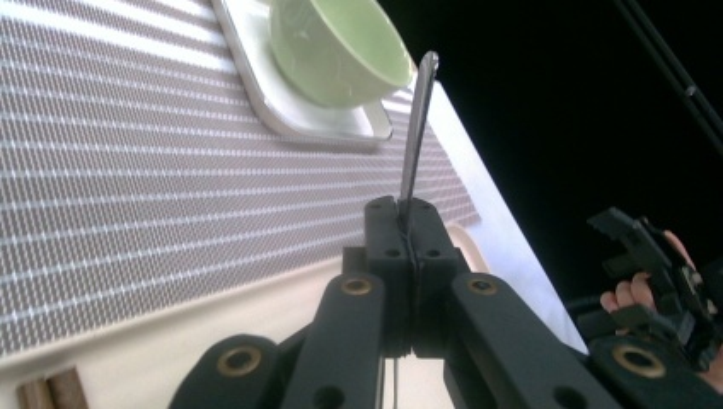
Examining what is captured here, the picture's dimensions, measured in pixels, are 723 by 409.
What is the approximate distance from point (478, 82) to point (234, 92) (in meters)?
1.201

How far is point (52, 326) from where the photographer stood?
12.0 cm

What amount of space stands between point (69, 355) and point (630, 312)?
0.333 meters

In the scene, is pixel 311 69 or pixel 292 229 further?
pixel 311 69

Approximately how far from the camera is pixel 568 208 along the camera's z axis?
1.163 m

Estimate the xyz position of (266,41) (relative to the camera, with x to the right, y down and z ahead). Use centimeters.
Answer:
(-7.3, -12.6, 28.5)

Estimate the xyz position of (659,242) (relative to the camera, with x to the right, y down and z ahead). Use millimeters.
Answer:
(280, 37, 343)

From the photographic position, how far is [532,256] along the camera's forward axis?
1.741 ft

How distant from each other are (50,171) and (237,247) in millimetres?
81

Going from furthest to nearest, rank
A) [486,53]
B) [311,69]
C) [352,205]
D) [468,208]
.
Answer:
[486,53] > [468,208] > [352,205] > [311,69]

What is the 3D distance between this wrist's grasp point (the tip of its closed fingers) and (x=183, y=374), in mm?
100

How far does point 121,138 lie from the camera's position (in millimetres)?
168

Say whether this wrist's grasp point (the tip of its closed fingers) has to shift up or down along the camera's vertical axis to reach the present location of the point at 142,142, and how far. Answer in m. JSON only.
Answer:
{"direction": "up", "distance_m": 0.036}

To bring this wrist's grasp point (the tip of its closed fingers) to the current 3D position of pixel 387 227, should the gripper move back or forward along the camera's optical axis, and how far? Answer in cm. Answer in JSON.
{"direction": "back", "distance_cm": 1.9}

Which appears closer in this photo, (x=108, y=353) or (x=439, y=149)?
(x=108, y=353)

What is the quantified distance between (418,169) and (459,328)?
0.330 metres

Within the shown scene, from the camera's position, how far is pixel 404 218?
9.5cm

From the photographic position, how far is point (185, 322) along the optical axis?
0.479 ft

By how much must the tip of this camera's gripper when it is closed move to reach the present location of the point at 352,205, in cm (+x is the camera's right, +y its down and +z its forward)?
(-1.7, -0.5, 16.0)

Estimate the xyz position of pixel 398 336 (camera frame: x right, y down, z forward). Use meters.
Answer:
(0.008, 0.029, 0.081)

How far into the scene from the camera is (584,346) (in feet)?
1.683

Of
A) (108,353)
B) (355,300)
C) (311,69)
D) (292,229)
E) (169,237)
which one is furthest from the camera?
(311,69)

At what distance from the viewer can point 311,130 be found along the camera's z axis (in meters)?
0.259

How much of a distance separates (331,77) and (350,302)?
0.691 ft

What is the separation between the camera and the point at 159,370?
13.3cm

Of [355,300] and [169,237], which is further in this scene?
[169,237]

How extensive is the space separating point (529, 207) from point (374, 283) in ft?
4.186
